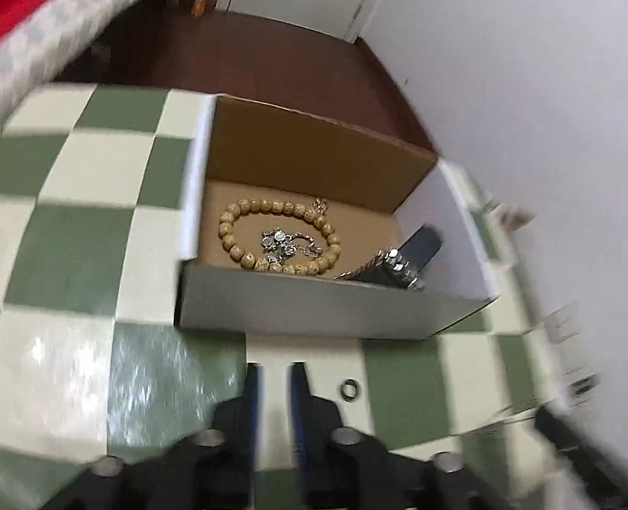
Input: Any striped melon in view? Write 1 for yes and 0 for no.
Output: 0
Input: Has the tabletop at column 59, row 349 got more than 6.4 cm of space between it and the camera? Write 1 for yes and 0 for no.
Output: 1
